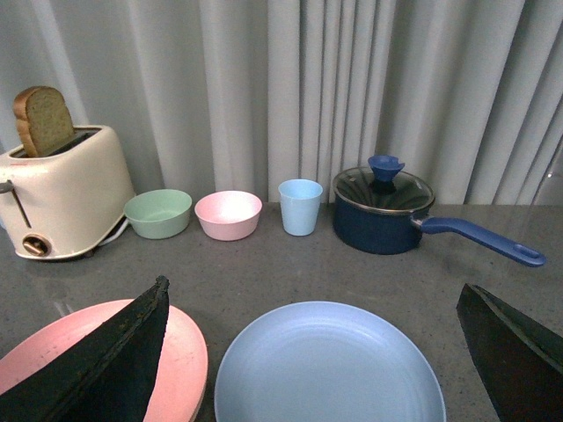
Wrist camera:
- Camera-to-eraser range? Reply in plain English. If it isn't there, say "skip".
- skip
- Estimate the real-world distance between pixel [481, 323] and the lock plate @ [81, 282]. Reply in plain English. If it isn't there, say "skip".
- skip
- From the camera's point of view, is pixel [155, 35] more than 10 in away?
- yes
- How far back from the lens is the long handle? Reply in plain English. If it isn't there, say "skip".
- Along the camera's viewing axis, the long handle is 17.9 in out.
